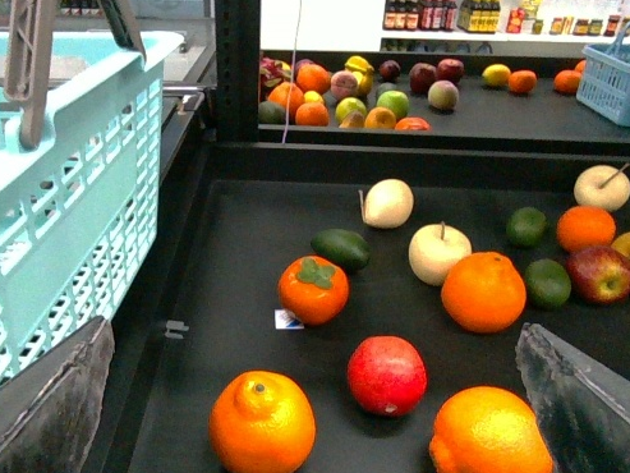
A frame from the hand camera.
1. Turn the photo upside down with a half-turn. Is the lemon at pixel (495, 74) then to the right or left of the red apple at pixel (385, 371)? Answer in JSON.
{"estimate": "left"}
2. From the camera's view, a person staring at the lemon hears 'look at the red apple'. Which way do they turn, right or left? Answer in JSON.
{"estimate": "left"}
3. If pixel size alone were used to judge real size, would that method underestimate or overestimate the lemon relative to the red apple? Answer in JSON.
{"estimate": "underestimate"}
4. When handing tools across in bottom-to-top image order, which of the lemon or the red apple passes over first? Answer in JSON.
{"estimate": "the red apple"}
